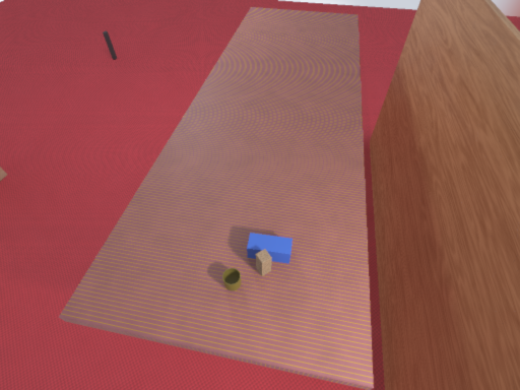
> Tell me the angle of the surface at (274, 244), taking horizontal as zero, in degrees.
0
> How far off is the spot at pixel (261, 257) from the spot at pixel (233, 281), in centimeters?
9
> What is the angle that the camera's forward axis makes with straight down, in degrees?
40
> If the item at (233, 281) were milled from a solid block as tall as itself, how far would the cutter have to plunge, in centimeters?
3
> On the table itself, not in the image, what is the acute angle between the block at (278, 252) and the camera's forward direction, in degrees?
81
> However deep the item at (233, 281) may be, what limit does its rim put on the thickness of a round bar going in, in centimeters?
3
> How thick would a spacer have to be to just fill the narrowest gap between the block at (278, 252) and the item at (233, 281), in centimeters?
5
